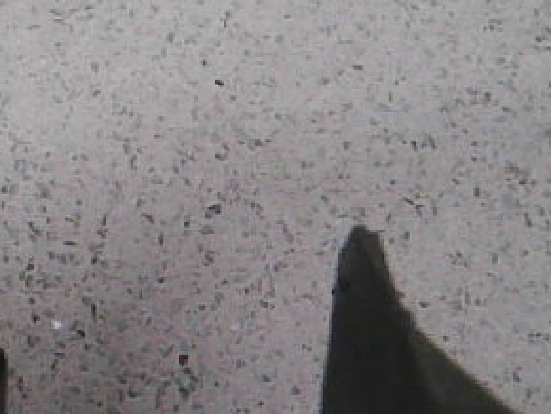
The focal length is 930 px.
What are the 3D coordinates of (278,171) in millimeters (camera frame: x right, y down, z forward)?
(1, -10, 263)

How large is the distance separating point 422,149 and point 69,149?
101 mm

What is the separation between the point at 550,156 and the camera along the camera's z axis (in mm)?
278

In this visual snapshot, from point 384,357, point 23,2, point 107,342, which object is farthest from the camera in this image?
point 23,2

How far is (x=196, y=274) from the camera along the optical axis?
252 mm

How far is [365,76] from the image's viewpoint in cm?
27.5

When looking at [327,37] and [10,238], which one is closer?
[10,238]

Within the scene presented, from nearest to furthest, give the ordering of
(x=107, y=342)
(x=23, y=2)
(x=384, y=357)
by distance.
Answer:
(x=384, y=357) < (x=107, y=342) < (x=23, y=2)

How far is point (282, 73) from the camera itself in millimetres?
271

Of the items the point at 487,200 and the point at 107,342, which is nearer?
the point at 107,342

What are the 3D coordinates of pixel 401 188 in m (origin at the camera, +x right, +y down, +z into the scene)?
(0.035, -0.005, 0.267)

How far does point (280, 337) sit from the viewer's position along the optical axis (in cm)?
25.1

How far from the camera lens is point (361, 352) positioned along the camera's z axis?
118 millimetres

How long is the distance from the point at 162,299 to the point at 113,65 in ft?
0.23

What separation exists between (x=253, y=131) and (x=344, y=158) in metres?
0.03

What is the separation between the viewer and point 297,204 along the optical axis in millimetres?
262

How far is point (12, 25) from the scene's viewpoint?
0.26m

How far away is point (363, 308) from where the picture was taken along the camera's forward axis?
0.12 m

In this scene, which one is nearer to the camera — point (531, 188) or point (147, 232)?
point (147, 232)

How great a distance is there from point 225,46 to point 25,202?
0.07 m

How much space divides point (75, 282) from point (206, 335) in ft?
0.12

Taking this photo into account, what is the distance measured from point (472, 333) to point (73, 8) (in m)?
0.14

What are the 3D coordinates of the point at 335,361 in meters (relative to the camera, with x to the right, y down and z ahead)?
(0.008, 0.021, 0.130)
